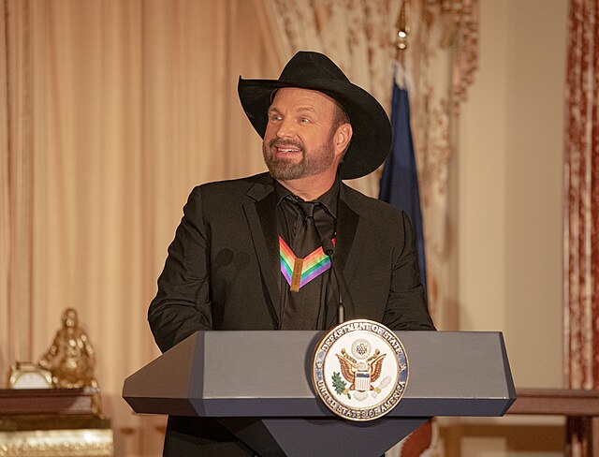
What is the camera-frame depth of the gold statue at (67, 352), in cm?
761.7
